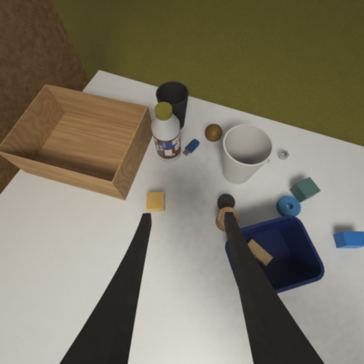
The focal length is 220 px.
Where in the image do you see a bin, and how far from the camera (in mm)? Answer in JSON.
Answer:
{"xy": [285, 253], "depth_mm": 405}

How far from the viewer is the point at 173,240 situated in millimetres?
422

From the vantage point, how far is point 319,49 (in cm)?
161.3

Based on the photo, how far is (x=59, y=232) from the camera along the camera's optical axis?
43.3cm

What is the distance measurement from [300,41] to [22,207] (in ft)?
6.616

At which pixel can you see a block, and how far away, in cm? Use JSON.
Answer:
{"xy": [155, 201], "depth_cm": 43.5}

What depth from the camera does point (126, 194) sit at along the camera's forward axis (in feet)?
1.492

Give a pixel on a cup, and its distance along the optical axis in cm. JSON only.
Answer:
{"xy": [245, 151], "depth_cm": 45.8}

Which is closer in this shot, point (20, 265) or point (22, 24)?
point (20, 265)

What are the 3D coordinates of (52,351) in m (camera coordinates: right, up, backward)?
(-0.205, -0.268, -0.354)

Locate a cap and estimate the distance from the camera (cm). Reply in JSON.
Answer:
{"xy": [225, 201], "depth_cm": 43.9}

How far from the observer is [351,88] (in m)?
1.450

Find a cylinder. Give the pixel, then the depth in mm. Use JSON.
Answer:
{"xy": [221, 217], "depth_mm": 404}

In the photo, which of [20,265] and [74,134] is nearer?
[20,265]

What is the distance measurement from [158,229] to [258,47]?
1.723 m

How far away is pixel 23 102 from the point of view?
0.518 metres

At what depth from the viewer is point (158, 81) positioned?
1.516 meters

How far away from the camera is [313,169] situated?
1.566 feet

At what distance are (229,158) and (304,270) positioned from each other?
0.222 m

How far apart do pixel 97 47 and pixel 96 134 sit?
4.994 ft

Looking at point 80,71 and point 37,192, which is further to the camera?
point 80,71

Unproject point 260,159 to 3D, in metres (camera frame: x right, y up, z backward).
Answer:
(0.149, 0.041, -0.425)

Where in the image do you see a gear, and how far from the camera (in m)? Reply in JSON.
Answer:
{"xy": [291, 204], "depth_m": 0.433}
